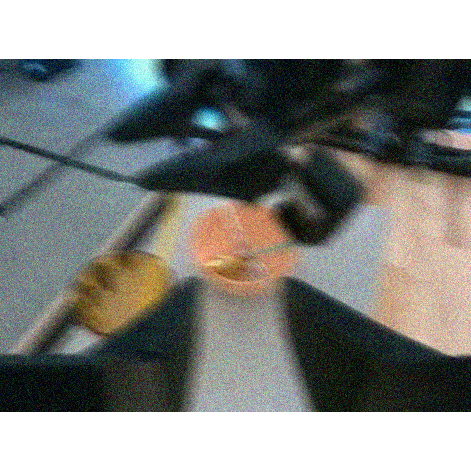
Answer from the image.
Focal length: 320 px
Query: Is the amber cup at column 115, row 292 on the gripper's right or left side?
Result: Left.
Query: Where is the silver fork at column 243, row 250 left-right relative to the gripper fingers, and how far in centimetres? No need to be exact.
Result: Right by 3 centimetres.
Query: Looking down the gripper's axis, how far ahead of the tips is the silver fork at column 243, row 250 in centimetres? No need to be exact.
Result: 34 centimetres.
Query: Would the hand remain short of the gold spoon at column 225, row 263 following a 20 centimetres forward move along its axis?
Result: Yes.
